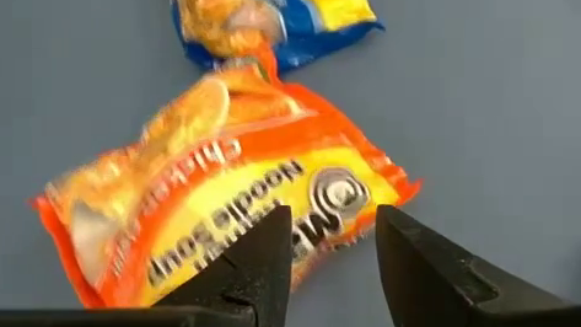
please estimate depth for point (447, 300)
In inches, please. 2.6 inches
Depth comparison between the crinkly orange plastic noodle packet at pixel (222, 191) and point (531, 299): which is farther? the crinkly orange plastic noodle packet at pixel (222, 191)
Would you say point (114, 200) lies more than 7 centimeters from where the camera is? yep
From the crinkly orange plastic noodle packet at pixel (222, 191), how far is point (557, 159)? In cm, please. 16.1 centimeters
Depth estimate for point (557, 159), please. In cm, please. 18.9 centimeters
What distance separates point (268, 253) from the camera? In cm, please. 7.6 centimeters
